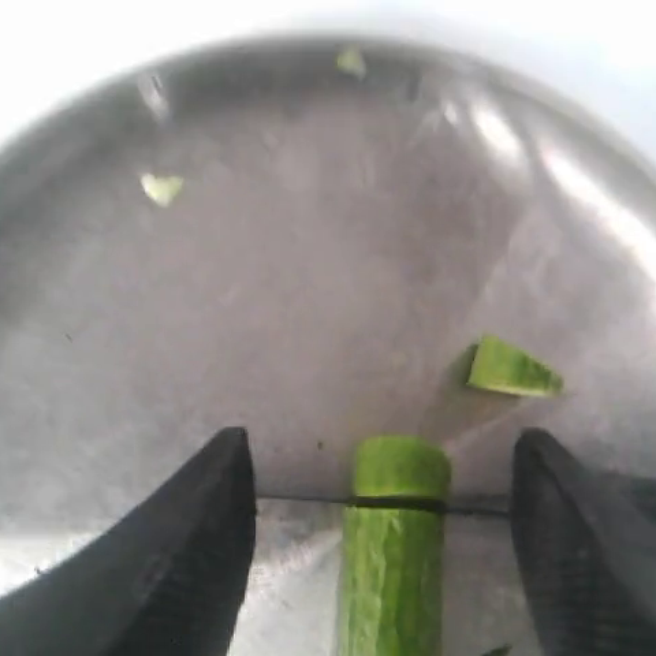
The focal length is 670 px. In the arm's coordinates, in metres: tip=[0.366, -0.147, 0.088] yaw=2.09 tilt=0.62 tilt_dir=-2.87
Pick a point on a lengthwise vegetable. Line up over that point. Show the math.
Lengthwise vegetable: pixel (392, 561)
Spot straight below the gripper: (340, 471)
Offset right in the image ≈ 0.011 m
Offset up in the image ≈ -0.020 m
Image right, in the arm's axes = (cos(yaw), sin(yaw)) = (cos(2.09), sin(2.09)) = (-0.496, 0.868)
Image up, in the arm's axes = (-sin(yaw), cos(yaw)) = (-0.868, -0.496)
Move = offset right × image right + offset up × image up = 0.011 × (-0.496, 0.868) + (-0.020) × (-0.868, -0.496) = (0.012, 0.019) m
Target = tip + move = (0.366, -0.147) + (0.012, 0.019) = (0.378, -0.128) m
Distance to move = √(0.012² + 0.019²) = 0.022 m
Already lined up (within 0.02 m)? 0.022 ≥ 0.02, so no
